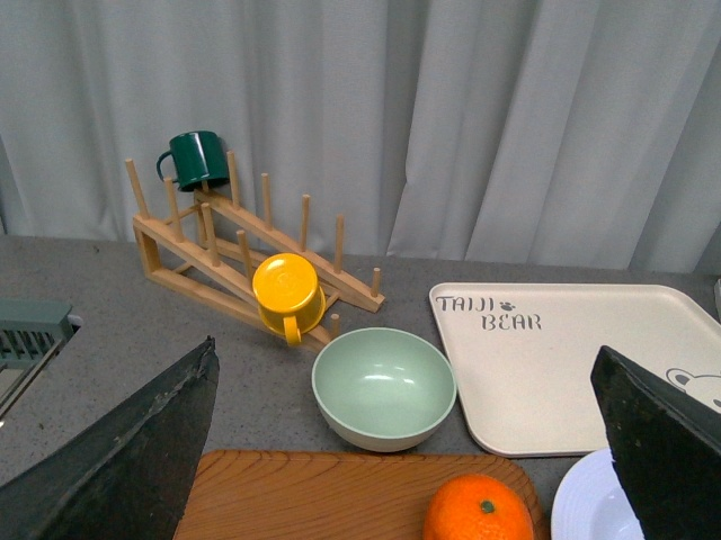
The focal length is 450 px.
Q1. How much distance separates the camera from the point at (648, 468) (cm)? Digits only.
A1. 8.1

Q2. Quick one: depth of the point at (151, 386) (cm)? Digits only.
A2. 8.1

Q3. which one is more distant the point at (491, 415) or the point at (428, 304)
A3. point at (428, 304)

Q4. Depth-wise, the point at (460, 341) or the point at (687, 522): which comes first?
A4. point at (687, 522)

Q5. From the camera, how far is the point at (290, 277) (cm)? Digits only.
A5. 45.8

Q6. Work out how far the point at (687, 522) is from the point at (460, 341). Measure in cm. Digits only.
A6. 49.0

